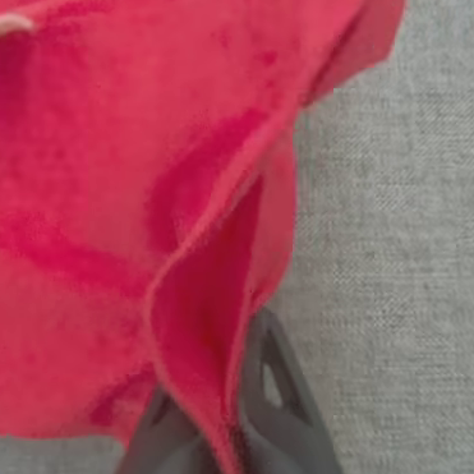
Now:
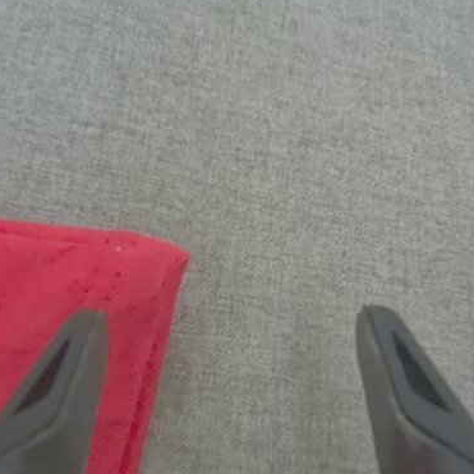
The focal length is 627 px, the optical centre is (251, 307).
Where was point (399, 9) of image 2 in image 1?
out of view
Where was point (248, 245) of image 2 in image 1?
out of view
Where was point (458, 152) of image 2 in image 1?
out of view
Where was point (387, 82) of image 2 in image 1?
out of view
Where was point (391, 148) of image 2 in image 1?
out of view
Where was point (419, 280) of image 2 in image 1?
out of view
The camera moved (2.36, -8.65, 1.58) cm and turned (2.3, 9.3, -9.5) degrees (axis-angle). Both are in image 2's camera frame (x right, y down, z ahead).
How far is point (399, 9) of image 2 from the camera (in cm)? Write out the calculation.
Match in image 1: out of view, so can't triangulate
Estimated depth ~ 18.7 cm
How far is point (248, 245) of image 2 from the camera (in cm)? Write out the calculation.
Match in image 1: out of view, so can't triangulate
Estimated depth ~ 14.8 cm
